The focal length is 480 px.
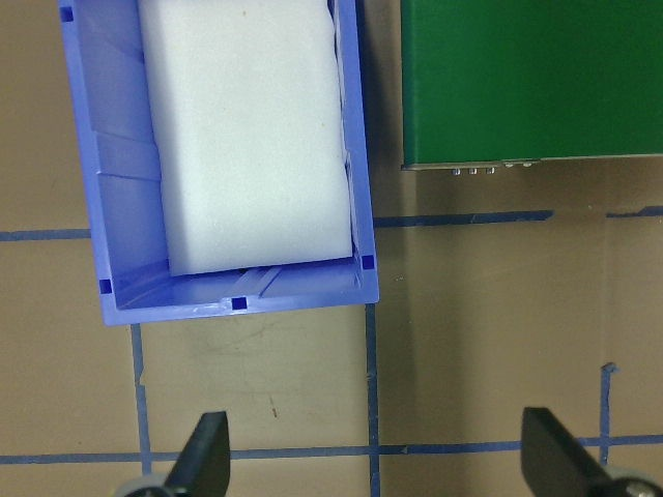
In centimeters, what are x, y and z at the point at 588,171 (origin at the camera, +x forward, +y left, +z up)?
(46.5, -24.6, 7.5)

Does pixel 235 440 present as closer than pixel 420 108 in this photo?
No

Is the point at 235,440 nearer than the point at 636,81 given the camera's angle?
No

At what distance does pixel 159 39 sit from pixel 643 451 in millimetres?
624

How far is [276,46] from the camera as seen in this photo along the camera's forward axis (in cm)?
42.6

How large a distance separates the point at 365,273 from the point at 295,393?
214mm

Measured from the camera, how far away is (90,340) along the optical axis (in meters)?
0.49

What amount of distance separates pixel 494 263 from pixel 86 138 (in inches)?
14.69

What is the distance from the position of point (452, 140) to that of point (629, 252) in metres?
0.23

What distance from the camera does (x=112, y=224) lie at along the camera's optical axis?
0.35m

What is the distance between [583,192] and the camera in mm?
467

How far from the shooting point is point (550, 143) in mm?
395

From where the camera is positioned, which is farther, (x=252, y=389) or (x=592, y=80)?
(x=252, y=389)

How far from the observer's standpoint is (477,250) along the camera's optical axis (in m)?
0.48

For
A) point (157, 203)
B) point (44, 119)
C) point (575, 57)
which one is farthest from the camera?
point (44, 119)

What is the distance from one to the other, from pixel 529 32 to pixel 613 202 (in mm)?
191

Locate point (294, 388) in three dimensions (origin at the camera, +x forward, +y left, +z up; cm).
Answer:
(49.6, 4.2, -14.5)

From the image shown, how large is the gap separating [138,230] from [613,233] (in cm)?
44.2

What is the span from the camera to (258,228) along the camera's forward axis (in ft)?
1.45

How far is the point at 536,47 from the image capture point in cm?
38.7

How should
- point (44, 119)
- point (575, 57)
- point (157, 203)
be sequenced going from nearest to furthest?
1. point (575, 57)
2. point (157, 203)
3. point (44, 119)

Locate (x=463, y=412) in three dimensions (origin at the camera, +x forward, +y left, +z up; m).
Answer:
(0.495, -0.132, -0.169)

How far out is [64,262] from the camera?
1.597 feet
